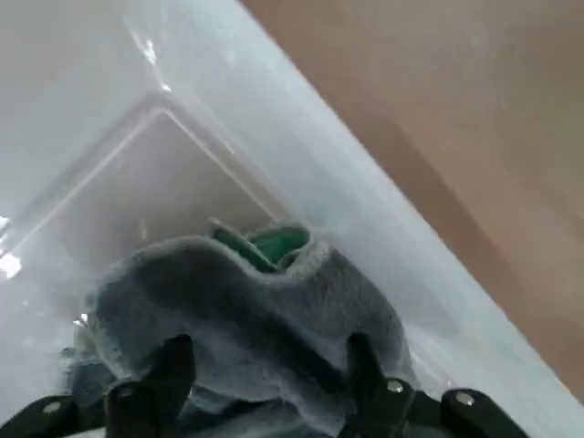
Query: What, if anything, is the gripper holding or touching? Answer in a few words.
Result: A soft grey cloth
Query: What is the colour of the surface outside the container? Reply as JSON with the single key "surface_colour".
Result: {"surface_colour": "brown"}
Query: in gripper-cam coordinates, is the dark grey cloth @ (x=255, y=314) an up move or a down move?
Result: Up
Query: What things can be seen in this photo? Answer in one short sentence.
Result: A grey and green cloth, a clear plastic bin, black gripper fingers and a brown surface are in view.
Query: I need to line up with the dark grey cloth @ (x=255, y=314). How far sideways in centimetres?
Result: Left 0.6 centimetres
